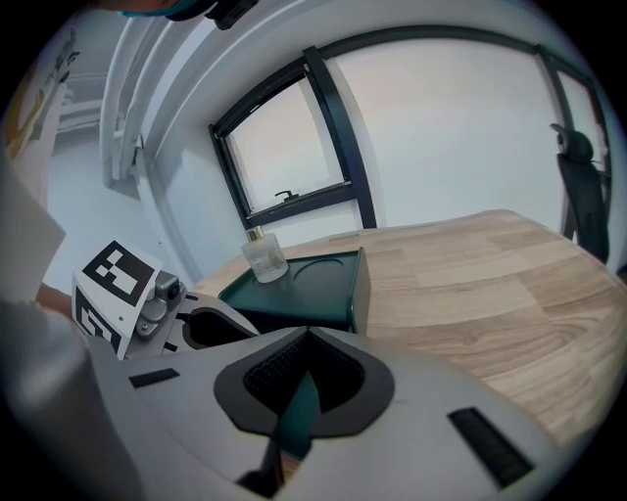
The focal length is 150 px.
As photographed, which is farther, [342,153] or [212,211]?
[212,211]

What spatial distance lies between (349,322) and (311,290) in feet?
0.259

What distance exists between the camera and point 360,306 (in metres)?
0.157

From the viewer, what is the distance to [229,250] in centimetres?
94.7

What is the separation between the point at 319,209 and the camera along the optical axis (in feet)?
2.864

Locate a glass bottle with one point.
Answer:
[263,256]

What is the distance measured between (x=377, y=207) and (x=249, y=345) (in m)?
0.850

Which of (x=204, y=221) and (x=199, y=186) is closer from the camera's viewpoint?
(x=199, y=186)

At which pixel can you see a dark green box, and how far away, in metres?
[304, 286], 0.210 metres

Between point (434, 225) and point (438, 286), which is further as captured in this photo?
point (434, 225)

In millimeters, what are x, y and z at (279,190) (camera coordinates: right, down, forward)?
(-217, -407, 925)

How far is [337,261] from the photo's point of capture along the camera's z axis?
0.803 ft

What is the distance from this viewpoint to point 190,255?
1.215 m

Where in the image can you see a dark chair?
(580, 186)

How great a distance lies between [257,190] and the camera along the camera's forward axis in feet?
3.209

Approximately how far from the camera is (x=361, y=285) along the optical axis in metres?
0.183

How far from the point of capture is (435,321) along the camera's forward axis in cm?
14.9

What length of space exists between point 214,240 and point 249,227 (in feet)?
0.901

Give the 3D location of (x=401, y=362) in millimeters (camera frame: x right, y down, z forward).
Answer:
(44, 55, 57)

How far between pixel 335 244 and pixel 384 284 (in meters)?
0.278
